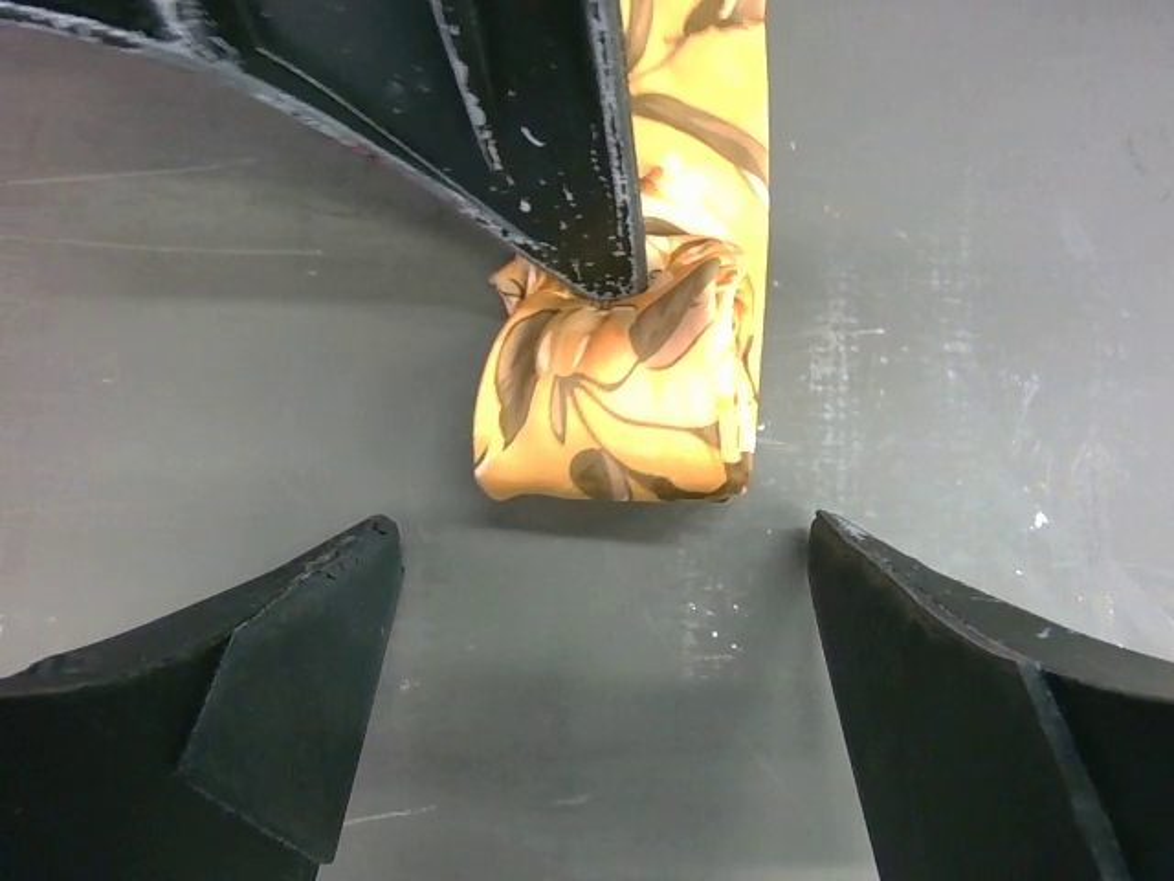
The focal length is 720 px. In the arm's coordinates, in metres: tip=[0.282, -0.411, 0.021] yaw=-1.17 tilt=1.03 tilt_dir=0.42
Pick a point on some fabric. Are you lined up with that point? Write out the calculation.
Fabric: pixel (626, 402)
Going straight down, the gripper lands at: (601, 534)
Offset right in the image ≈ 0.006 m
Offset up in the image ≈ 0.024 m
Image right, in the arm's axes = (cos(yaw), sin(yaw)) = (cos(-1.17), sin(-1.17)) = (0.390, -0.921)
Image up, in the arm's axes = (-sin(yaw), cos(yaw)) = (0.921, 0.390)
Move = offset right × image right + offset up × image up = 0.006 × (0.390, -0.921) + 0.024 × (0.921, 0.390) = (0.024, 0.004) m
Goal = tip + move = (0.282, -0.411) + (0.024, 0.004) = (0.306, -0.407) m
Length of the move = √(0.024² + 0.004²) = 0.024 m
Lined up (within 0.02 m)? 0.024 ≥ 0.02, so no
